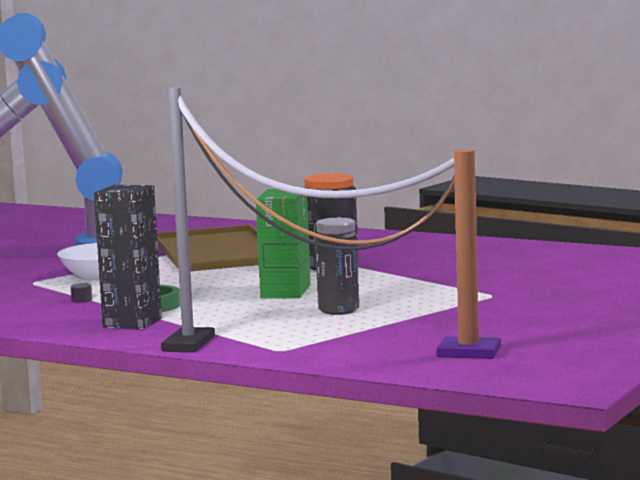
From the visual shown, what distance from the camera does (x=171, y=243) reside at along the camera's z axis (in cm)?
322.3

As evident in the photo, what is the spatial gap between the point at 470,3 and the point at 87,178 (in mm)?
2744

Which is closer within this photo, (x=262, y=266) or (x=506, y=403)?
(x=506, y=403)

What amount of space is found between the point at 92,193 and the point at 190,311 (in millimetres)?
662

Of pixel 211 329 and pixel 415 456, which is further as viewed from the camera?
pixel 415 456

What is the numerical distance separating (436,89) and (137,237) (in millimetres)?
3176

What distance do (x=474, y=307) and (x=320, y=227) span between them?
13.23 inches

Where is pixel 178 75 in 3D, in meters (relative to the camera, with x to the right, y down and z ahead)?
(-0.444, -0.517, 5.567)

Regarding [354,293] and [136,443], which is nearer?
[354,293]

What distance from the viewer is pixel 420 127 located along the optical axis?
568.0 centimetres

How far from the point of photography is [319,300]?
2665 mm

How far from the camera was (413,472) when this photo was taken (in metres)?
3.949

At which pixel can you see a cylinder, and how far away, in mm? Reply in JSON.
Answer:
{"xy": [81, 292], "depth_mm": 2799}

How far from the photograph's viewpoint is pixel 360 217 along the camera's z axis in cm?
571.7

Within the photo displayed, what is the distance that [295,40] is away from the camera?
5584 mm

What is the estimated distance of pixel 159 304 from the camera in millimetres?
2667

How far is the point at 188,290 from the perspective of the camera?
2.503m

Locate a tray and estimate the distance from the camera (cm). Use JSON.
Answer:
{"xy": [215, 247], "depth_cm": 317.2}

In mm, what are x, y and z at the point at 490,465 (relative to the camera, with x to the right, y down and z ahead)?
(391, 517, 4064)
